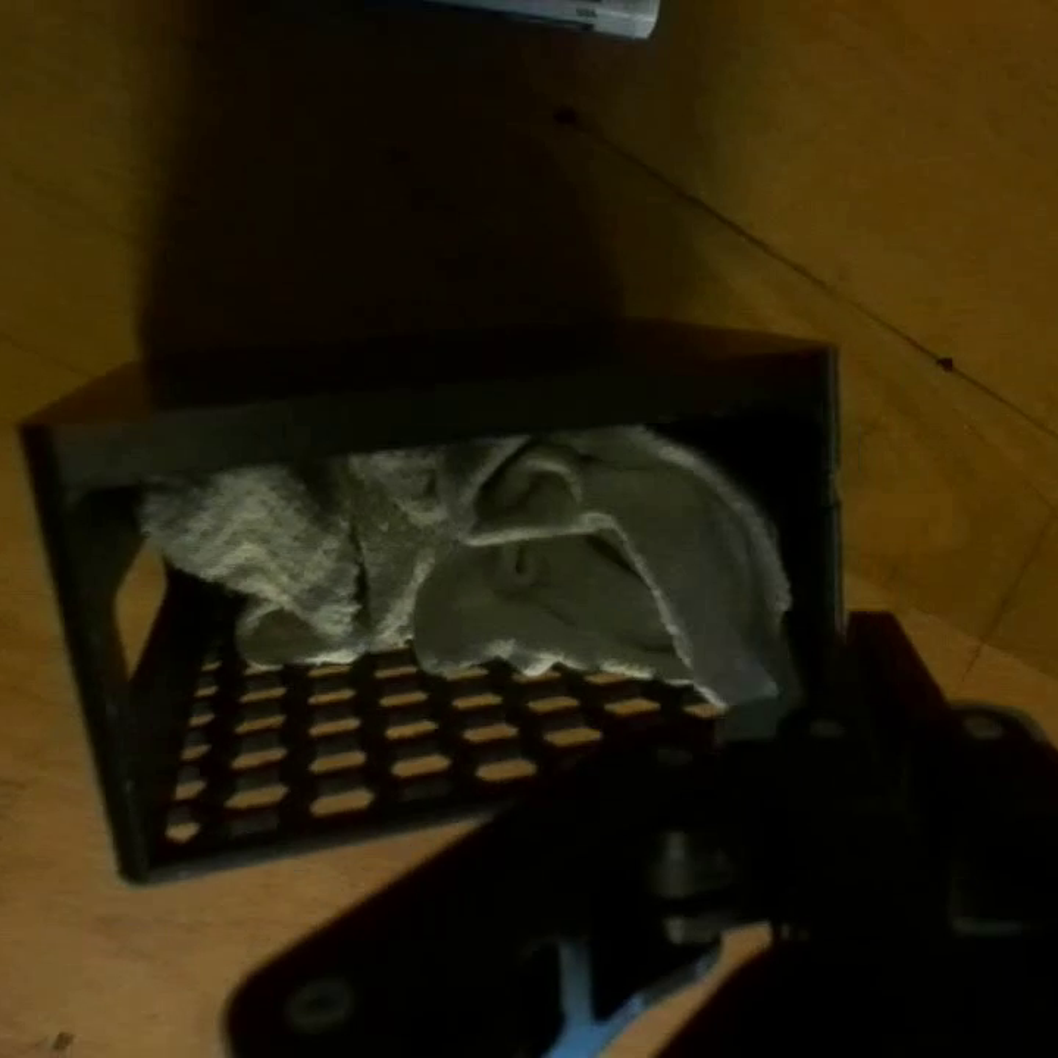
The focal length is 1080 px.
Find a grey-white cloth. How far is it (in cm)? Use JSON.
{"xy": [565, 548], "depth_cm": 24.0}
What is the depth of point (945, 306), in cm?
34.8
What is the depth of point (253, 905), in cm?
32.5
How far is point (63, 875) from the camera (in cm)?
30.6
